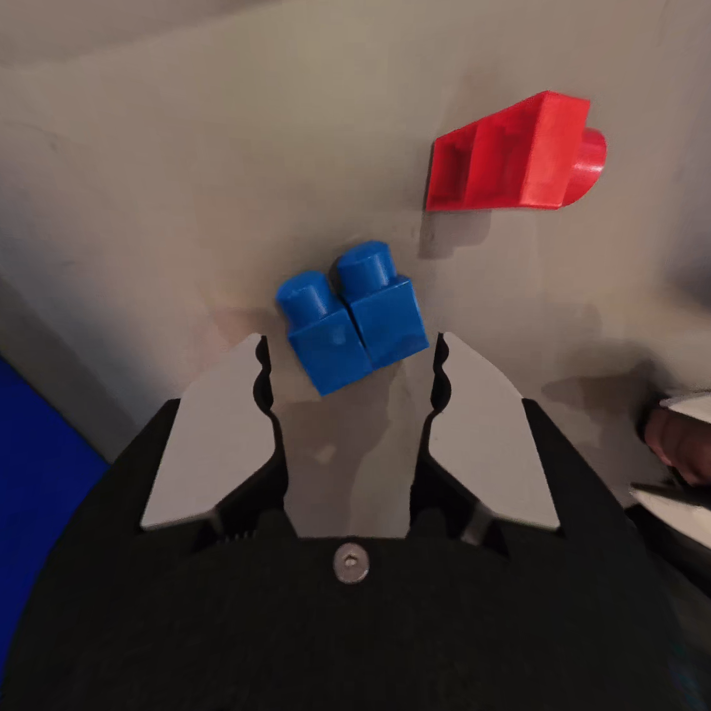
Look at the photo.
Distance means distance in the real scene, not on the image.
Q: Measure point [541, 20] to point [490, 475], straight line.
A: Looks like 0.197 m.
Q: Which one is more in the foreground, point [303, 309] or point [490, 475]?
A: Point [490, 475] is nearer the lens.
Q: Point [28, 204] is how far from point [192, 299]?
A: About 0.072 m apart.
